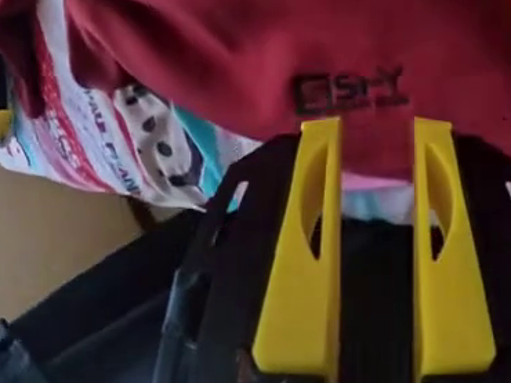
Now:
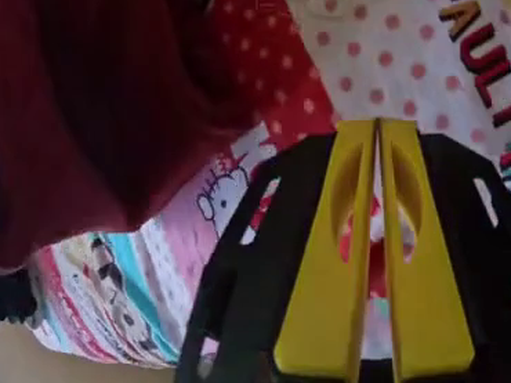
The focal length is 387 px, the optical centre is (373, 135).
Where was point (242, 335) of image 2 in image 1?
on the gripper
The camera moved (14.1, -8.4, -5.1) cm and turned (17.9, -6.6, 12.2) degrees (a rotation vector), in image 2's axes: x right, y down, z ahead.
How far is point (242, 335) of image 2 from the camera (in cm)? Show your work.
Same point in image 1: it moves with the camera, so can't triangulate
Estimated depth: about 6.2 cm
